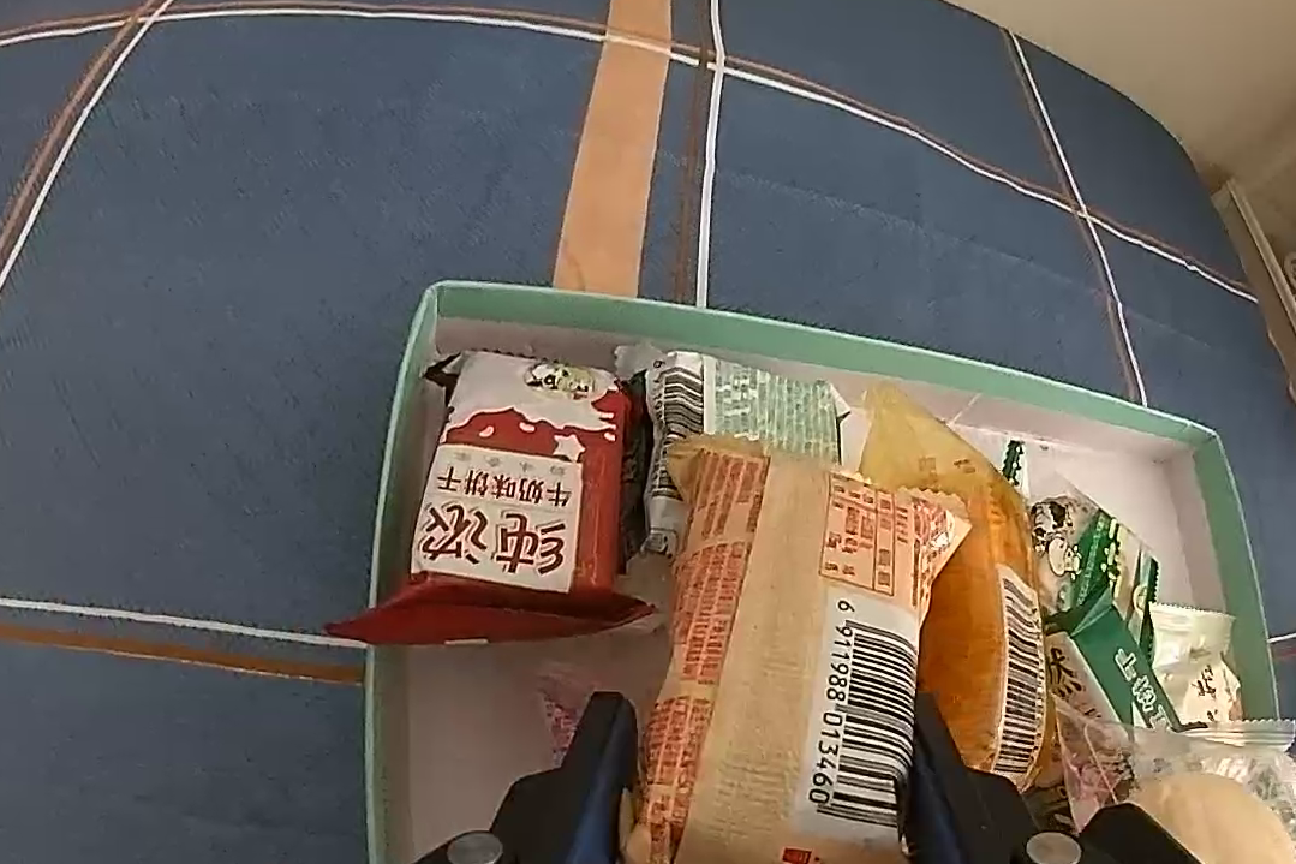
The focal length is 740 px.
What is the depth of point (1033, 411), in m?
0.232
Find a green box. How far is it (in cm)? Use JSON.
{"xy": [382, 541], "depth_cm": 13.0}
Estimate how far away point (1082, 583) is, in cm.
20.6
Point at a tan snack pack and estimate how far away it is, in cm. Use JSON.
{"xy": [794, 673], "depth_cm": 10.2}
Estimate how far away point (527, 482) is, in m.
0.140
